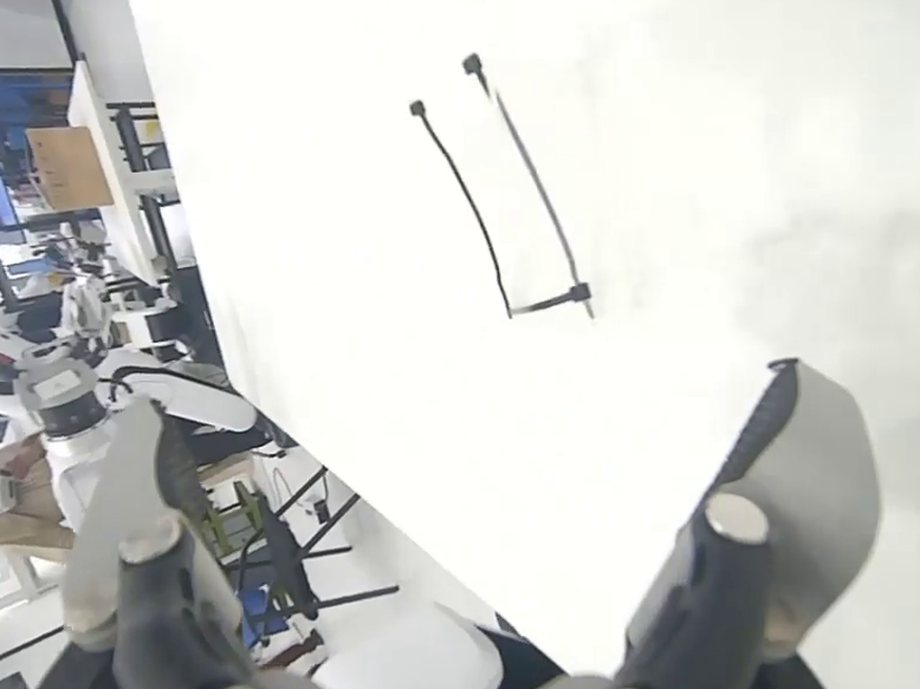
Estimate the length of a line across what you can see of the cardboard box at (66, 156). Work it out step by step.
Real span ≈ 22.9 cm
Opposite edges: (59, 127), (79, 208)
Span in pixels = √((79 - 59)² + (208 - 127)²) = 83 px
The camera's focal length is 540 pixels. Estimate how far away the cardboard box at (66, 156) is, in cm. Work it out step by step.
Distance from the camera = focal length · real span / span in pixels = 540 · 22.9 / 83 = 149.0 cm
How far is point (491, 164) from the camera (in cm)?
22.9
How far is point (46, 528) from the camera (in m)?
1.904
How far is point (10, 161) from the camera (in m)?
3.739
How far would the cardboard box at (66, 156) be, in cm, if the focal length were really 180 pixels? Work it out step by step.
Distance from the camera = focal length · real span / span in pixels = 180 · 22.9 / 83 = 49.7 cm
